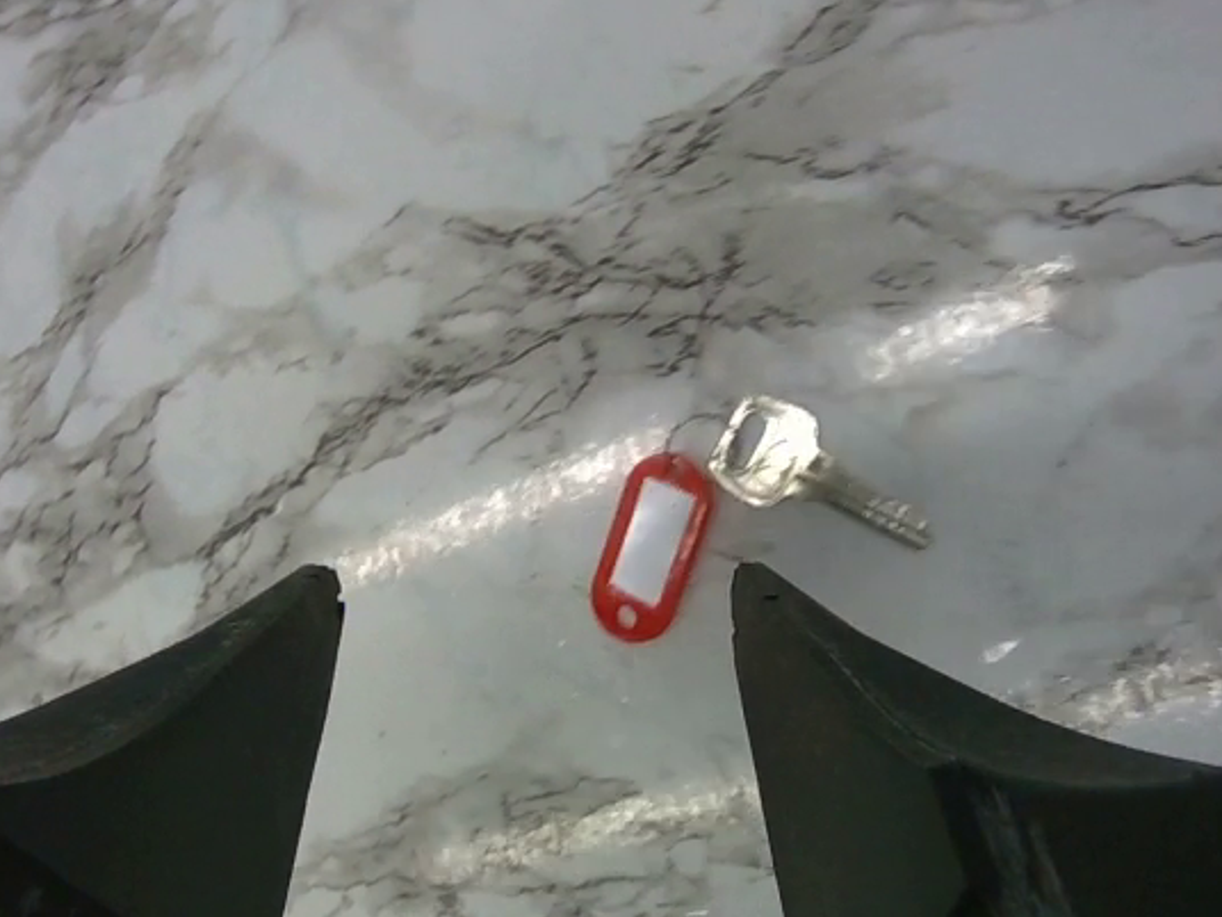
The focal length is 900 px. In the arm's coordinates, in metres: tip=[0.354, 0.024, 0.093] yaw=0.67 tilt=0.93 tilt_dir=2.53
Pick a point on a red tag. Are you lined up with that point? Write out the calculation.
Red tag: pixel (664, 509)
Going straight down, the gripper lands at: (654, 549)
Offset right in the image ≈ 0.002 m
Offset up in the image ≈ 0.010 m
Image right, in the arm's axes = (cos(yaw), sin(yaw)) = (cos(0.67), sin(0.67)) = (0.784, 0.621)
Image up, in the arm's axes = (-sin(yaw), cos(yaw)) = (-0.621, 0.784)
Move = offset right × image right + offset up × image up = 0.002 × (0.784, 0.621) + 0.010 × (-0.621, 0.784) = (-0.005, 0.009) m
Target = tip + move = (0.354, 0.024) + (-0.005, 0.009) = (0.349, 0.033) m
Length of the move = √((-0.005)² + 0.009²) = 0.010 m
Lined up (within 0.02 m)? 0.010 < 0.02, so yes
